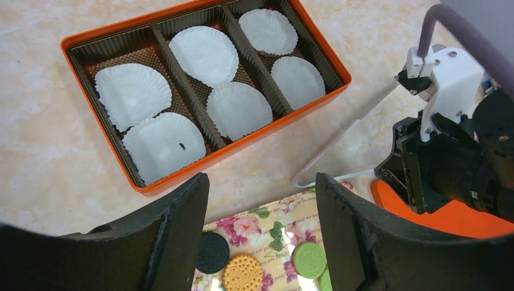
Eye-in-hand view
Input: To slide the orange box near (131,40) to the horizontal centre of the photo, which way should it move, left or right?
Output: right
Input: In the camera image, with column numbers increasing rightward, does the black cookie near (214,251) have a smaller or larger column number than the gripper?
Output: smaller
